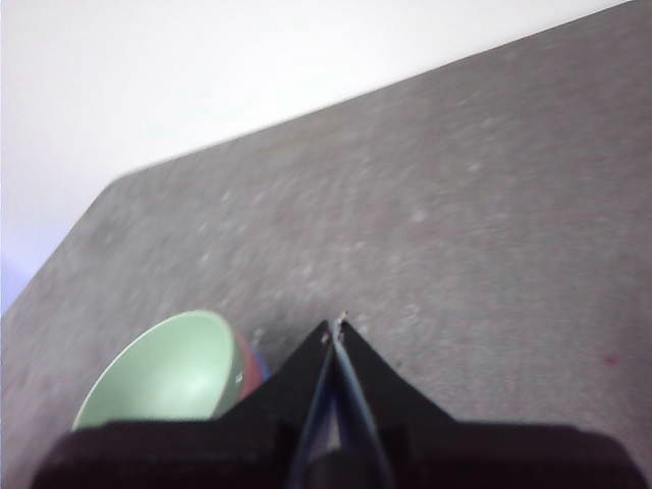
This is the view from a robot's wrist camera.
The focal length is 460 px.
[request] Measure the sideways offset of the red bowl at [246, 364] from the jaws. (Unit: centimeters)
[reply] left: 6.4cm
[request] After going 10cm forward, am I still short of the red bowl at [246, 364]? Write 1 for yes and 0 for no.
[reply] 1
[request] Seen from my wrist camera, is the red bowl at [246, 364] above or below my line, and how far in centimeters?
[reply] down: 13.4cm
